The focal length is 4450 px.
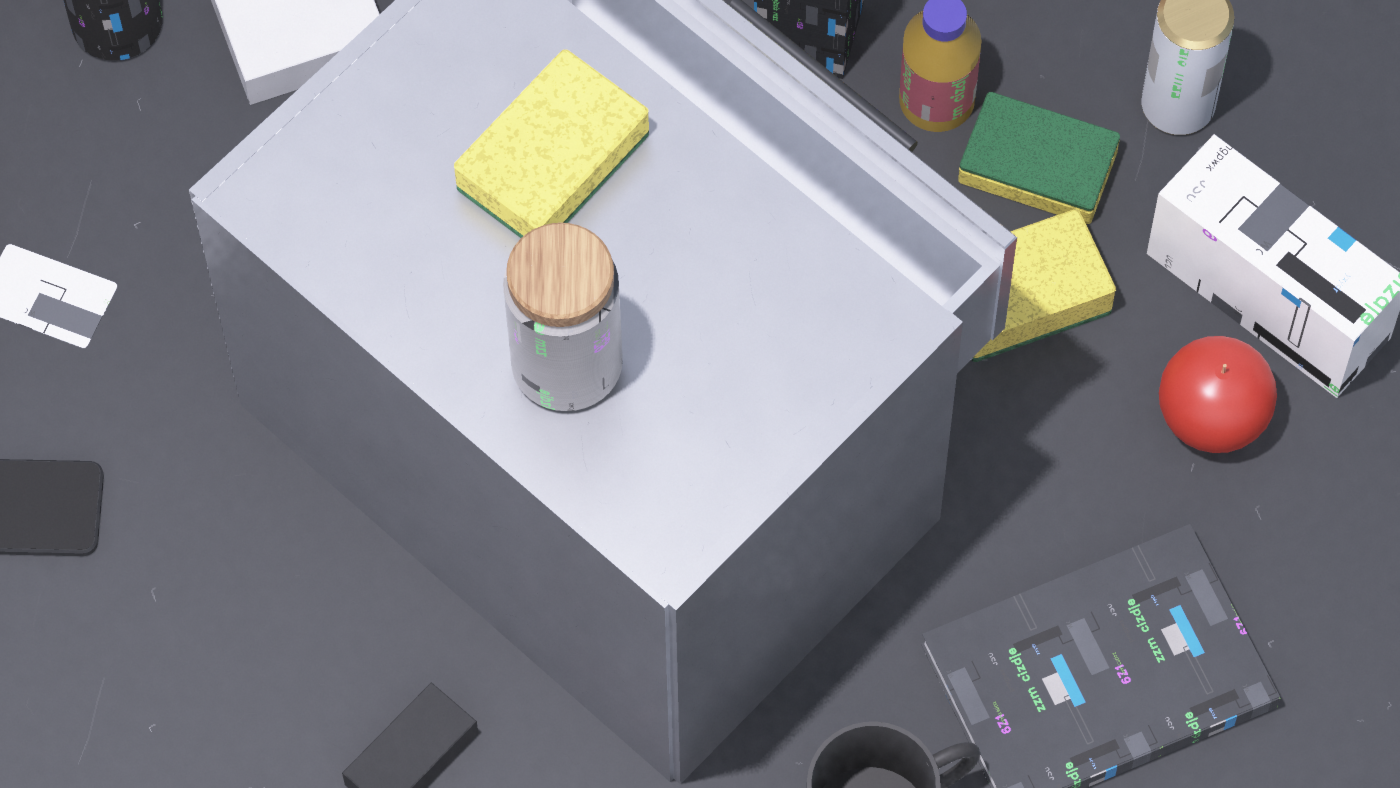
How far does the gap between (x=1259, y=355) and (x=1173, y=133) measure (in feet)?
0.688

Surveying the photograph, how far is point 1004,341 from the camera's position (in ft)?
10.087

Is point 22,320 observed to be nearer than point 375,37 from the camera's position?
No

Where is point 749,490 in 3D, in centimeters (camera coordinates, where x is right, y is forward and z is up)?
(3.0, 270.8, -5.9)

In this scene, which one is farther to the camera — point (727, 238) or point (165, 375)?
point (165, 375)

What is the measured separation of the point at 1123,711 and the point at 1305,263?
0.331 m

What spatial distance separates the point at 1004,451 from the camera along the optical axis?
306.2 cm

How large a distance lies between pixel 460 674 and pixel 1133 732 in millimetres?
453

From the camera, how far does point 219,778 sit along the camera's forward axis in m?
2.966

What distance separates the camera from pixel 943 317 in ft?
9.039

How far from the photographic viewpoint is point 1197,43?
9.979ft

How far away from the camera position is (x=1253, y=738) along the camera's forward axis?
9.759 ft

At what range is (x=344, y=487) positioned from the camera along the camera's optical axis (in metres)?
3.033

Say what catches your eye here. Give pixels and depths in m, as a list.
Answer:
- sponge (552, 146): 2.768 m

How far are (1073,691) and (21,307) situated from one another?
782mm

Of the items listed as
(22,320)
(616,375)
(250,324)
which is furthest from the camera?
(22,320)

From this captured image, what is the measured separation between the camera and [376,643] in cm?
300.5

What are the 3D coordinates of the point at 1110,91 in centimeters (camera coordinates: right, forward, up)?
(29.3, 317.7, 21.6)
